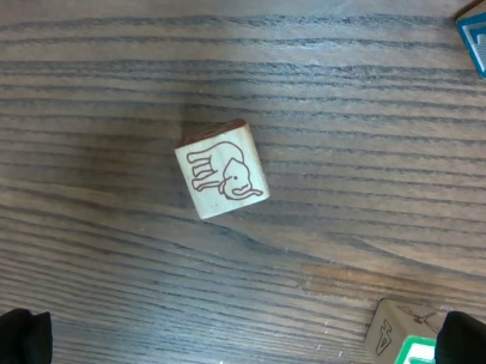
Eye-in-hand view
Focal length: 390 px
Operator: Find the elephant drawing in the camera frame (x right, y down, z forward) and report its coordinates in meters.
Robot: (0.000, -0.007, 0.151)
